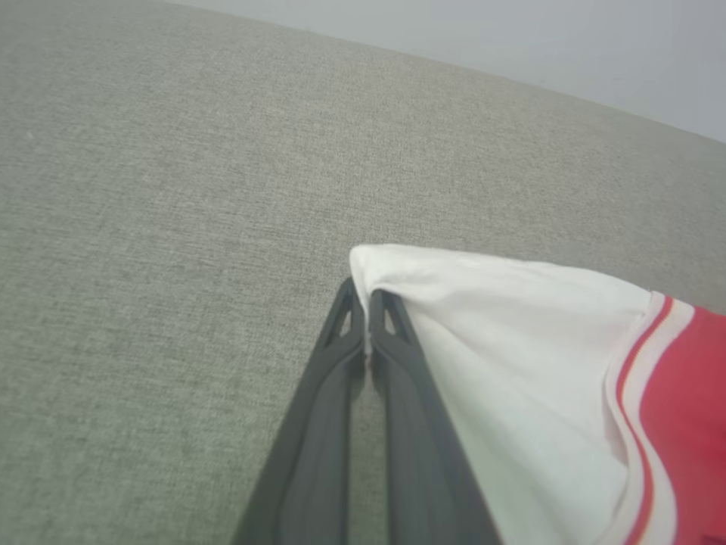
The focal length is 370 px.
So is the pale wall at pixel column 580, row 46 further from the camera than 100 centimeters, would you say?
Nope.
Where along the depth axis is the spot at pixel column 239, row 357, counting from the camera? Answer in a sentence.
The distance from the camera to the spot at pixel column 239, row 357 comes out to 14.2 centimeters.
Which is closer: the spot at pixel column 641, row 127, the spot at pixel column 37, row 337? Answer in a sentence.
Comparing the spot at pixel column 641, row 127 with the spot at pixel column 37, row 337, the nearer to the camera is the spot at pixel column 37, row 337.
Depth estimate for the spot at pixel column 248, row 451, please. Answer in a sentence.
The distance from the camera to the spot at pixel column 248, row 451 is 12.8 centimeters.
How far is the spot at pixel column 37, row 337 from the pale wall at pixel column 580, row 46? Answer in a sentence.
The distance from the spot at pixel column 37, row 337 to the pale wall at pixel column 580, row 46 is 66.7 centimeters.
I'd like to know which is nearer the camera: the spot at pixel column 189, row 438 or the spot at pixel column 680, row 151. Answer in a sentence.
Between the spot at pixel column 189, row 438 and the spot at pixel column 680, row 151, the one that comes first in depth is the spot at pixel column 189, row 438.
